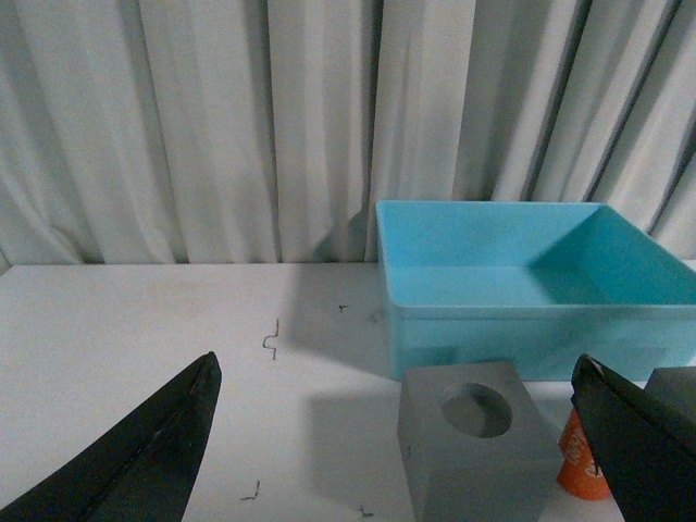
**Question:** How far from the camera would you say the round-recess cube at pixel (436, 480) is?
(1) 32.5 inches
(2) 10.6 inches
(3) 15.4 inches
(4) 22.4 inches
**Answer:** 2

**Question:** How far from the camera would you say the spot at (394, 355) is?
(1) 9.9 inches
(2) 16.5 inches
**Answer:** 2

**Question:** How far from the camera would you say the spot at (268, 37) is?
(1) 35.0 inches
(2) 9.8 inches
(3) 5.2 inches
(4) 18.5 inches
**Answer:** 4

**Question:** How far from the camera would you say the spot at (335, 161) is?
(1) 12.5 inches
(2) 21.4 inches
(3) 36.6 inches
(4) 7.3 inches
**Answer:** 2

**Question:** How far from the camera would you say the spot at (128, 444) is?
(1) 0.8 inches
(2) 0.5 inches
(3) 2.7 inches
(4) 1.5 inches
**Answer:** 3

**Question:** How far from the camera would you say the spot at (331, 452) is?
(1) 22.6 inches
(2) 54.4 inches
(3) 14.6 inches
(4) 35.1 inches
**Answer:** 3

